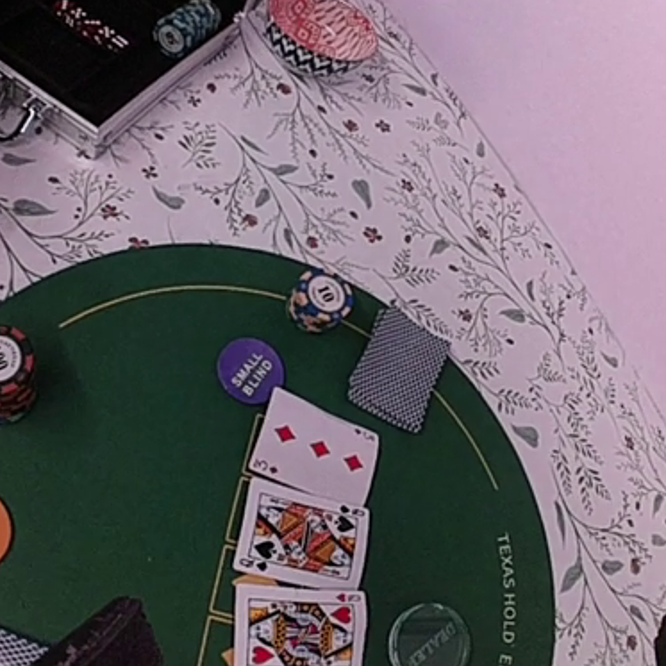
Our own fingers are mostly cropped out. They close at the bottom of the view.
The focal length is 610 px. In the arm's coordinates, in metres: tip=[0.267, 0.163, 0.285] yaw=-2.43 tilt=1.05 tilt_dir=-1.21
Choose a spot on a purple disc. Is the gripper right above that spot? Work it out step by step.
Purple disc: pixel (249, 366)
Where the gripper would land: (161, 626)
Offset right in the image ≈ 0.042 m
Offset up in the image ≈ 0.174 m
Image right, in the arm's axes = (cos(yaw), sin(yaw)) = (cos(-2.43), sin(-2.43)) = (-0.757, -0.653)
Image up, in the arm's axes = (-sin(yaw), cos(yaw)) = (0.653, -0.757)
Move = offset right · image right + offset up · image up = 0.042 · (-0.757, -0.653) + 0.174 · (0.653, -0.757) = (0.082, -0.159) m
Goal = tip + move = (0.267, 0.163) + (0.082, -0.159) = (0.349, 0.004) m
Length of the move = √(0.082² + (-0.159)²) = 0.179 m
Lined up (within 0.02 m)? 0.179 ≥ 0.02, so no
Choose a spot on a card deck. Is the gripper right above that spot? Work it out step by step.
Card deck: pixel (300, 540)
Where the gripper would land: (161, 626)
Offset right in the image ≈ 0.084 m
Offset up in the image ≈ 0.062 m
Image right, in the arm's axes = (cos(yaw), sin(yaw)) = (cos(-2.43), sin(-2.43)) = (-0.757, -0.653)
Image up, in the arm's axes = (-sin(yaw), cos(yaw)) = (0.653, -0.757)
Move = offset right · image right + offset up · image up = 0.084 · (-0.757, -0.653) + 0.062 · (0.653, -0.757) = (-0.023, -0.102) m
Goal = tip + move = (0.267, 0.163) + (-0.023, -0.102) = (0.244, 0.061) m
Length of the move = √((-0.023)² + (-0.102)²) = 0.105 m
Lined up (within 0.02 m)? 0.105 ≥ 0.02, so no
